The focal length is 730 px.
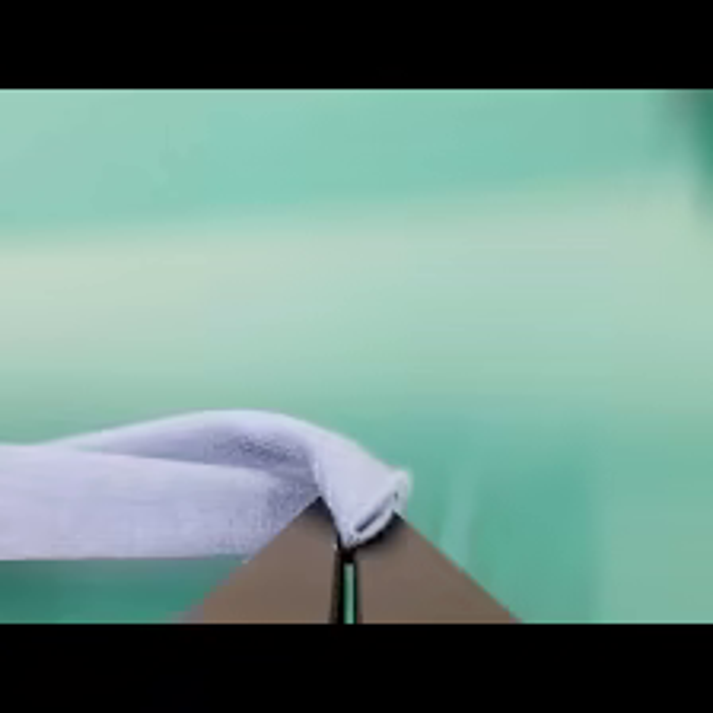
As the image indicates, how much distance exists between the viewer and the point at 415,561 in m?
0.12

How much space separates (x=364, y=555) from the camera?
0.436 ft

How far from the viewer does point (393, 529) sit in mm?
141

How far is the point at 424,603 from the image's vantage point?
4.34 inches

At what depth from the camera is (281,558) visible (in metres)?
0.13

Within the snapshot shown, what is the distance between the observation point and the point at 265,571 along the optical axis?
0.12 metres
